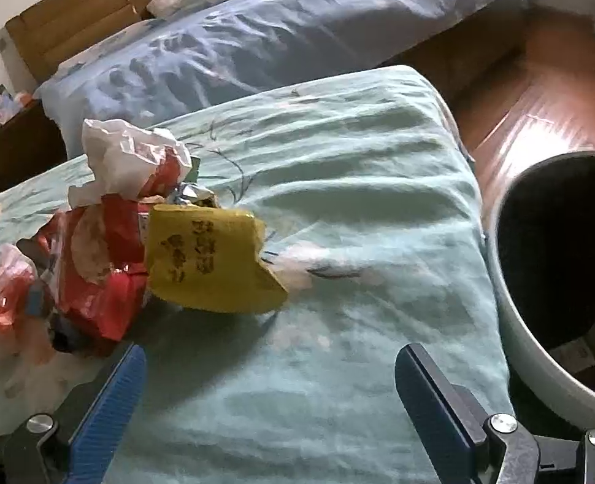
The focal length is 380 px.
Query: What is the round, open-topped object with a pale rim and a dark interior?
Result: A waste bin.
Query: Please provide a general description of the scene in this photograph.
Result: The photograph shows several crumpled wrappers resting on a surface covered with pale green fabric, with two gripper fingers visible near the lower edge. A round bin stands to the right on a reddish-brown floor. A bed with a bluish cover is visible in the background.
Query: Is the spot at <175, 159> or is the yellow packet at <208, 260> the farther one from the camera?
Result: The spot at <175, 159>
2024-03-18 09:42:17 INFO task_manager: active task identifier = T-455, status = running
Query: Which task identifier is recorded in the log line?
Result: T-455
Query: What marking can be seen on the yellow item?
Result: The yellow item bears dark printed characters.
